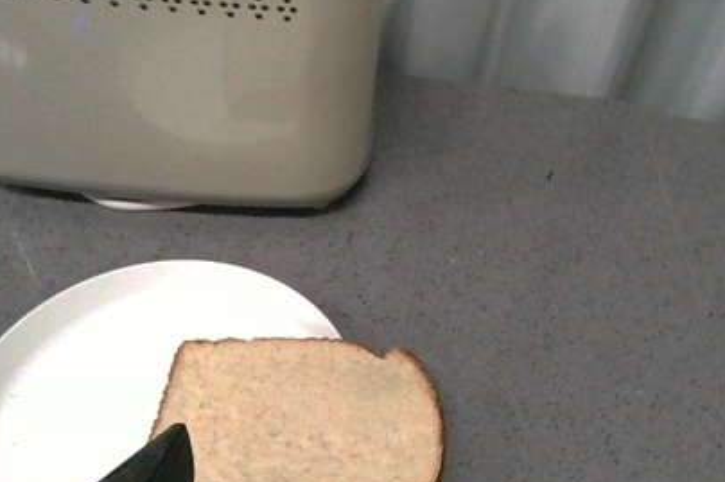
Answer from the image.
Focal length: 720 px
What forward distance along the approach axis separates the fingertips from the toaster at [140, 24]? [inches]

Approx. 11.2 in

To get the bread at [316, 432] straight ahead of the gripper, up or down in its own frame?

Down

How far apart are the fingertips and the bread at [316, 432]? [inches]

Approx. 9.4 in

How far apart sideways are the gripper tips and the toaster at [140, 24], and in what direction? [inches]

5.6 in to the left

